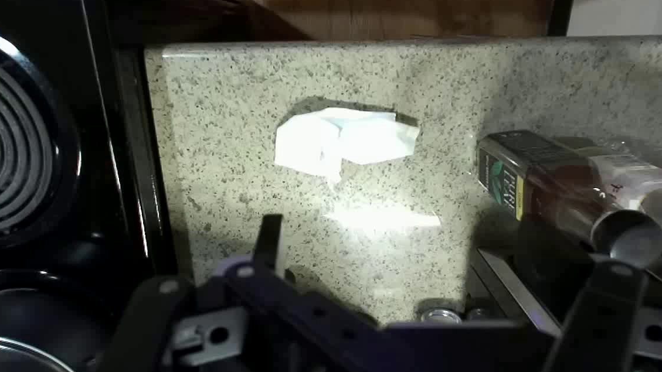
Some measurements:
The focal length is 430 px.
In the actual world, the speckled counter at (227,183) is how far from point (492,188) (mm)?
About 287 millimetres, straight-line.

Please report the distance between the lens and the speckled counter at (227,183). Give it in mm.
490 millimetres from the camera.

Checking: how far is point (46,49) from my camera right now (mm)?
The camera is 377 millimetres from point (46,49).

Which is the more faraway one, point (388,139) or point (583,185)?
Point (388,139) sits farther back.

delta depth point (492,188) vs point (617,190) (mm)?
Depth difference is 132 millimetres.

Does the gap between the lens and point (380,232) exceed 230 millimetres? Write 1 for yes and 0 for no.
1

